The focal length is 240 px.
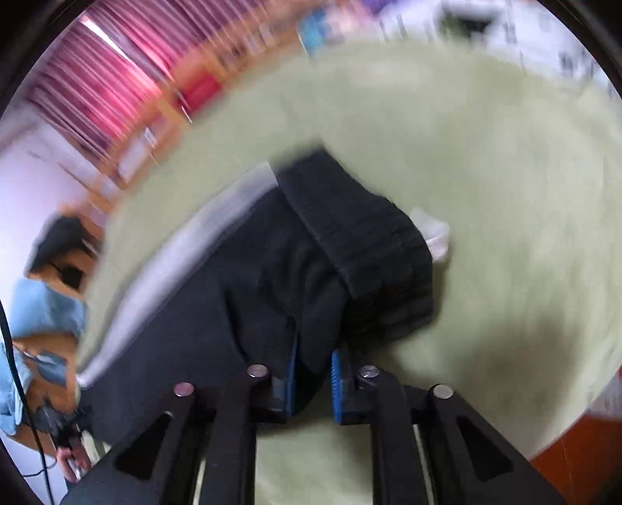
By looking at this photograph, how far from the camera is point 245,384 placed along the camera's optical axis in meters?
0.073

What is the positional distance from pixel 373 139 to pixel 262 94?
469mm

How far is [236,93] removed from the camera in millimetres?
661

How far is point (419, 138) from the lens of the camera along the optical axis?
0.181 m

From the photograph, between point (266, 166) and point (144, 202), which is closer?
point (266, 166)

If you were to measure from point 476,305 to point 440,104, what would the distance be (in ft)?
0.704

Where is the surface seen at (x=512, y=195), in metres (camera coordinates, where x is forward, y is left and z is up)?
(0.119, -0.136, 0.048)

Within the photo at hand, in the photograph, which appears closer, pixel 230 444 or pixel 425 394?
pixel 230 444

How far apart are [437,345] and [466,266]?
49mm

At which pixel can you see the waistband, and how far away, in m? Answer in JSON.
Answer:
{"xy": [369, 241], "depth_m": 0.116}

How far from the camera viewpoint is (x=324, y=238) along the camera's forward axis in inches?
4.95

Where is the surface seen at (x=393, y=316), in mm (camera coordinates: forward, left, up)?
(118, -40, -27)

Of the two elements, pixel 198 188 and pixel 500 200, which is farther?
pixel 198 188

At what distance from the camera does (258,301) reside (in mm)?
163

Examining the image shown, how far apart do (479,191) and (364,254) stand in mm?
104

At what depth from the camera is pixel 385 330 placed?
0.395 ft

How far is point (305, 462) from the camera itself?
0.373 feet

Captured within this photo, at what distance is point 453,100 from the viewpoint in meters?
0.182
